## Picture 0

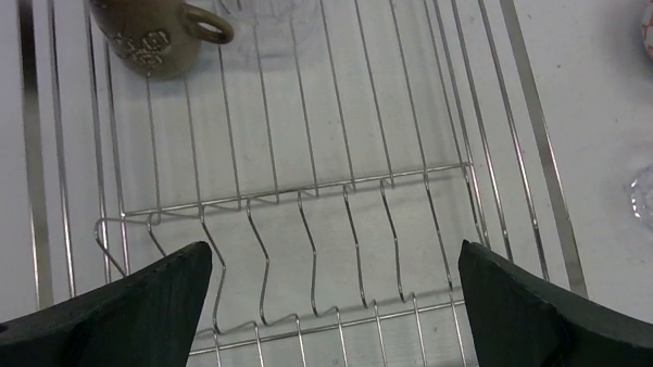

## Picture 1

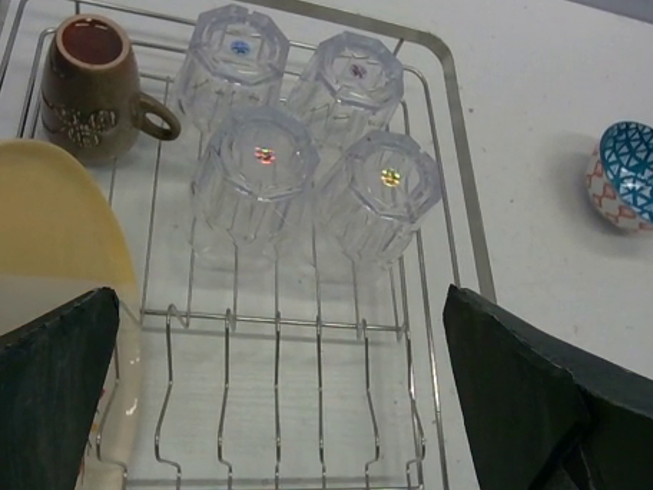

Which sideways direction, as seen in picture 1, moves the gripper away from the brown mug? right
